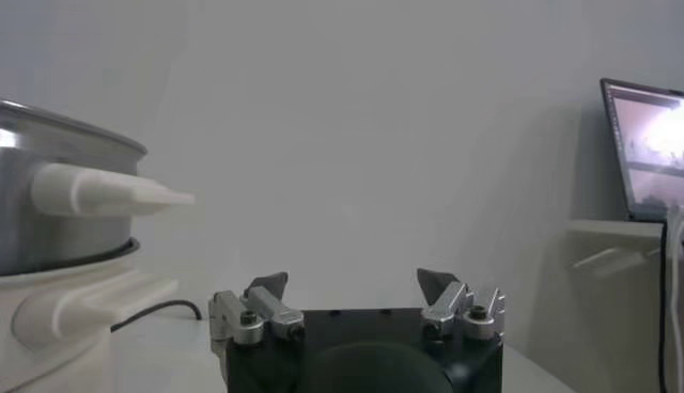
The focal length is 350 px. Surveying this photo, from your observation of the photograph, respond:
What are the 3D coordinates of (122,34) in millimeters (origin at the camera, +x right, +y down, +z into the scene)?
(-330, -250, 518)

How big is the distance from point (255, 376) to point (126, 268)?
152 millimetres

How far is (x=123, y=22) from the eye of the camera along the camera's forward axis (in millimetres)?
517

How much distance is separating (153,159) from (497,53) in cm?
59.8

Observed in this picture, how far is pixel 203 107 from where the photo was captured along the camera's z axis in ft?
1.767

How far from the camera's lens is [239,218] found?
55.0 centimetres

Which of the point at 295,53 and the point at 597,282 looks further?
the point at 597,282

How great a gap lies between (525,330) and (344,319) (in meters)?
0.608

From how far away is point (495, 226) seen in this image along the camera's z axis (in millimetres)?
626

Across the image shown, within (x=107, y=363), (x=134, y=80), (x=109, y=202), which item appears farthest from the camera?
(x=134, y=80)

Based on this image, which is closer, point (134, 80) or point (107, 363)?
point (107, 363)

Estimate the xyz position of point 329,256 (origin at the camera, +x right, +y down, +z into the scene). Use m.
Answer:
(-0.024, 0.088, 0.575)

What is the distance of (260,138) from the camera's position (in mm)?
553

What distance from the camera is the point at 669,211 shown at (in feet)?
1.418

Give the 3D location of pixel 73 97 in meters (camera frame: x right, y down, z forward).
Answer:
(-0.401, -0.155, 0.514)

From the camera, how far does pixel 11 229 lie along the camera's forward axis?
15.7cm

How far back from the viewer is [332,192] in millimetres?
573

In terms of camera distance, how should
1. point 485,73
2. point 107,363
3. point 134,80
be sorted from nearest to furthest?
point 107,363 → point 134,80 → point 485,73

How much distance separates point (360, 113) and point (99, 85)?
1.297 ft

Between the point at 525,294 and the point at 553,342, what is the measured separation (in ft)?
0.370

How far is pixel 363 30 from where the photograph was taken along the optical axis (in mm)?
569

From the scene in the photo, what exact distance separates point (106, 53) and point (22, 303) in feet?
1.601

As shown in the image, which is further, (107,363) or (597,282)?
(597,282)
